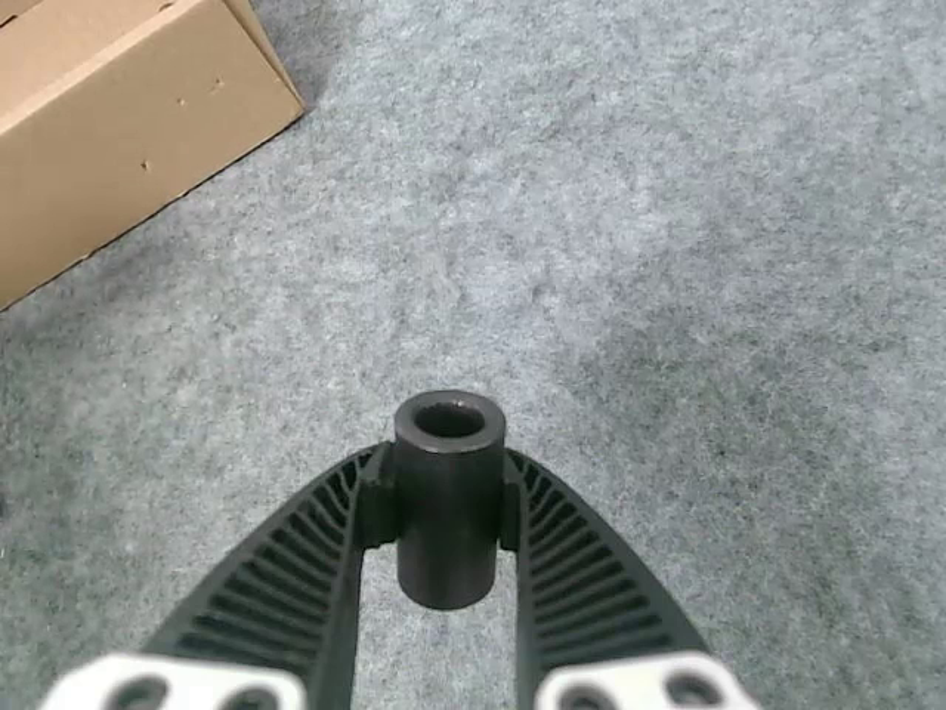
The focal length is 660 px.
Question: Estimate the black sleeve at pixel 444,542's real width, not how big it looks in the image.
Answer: 20 millimeters.

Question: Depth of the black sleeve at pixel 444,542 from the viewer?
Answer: 121 millimeters.

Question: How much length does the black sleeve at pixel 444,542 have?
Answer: 42 millimeters.

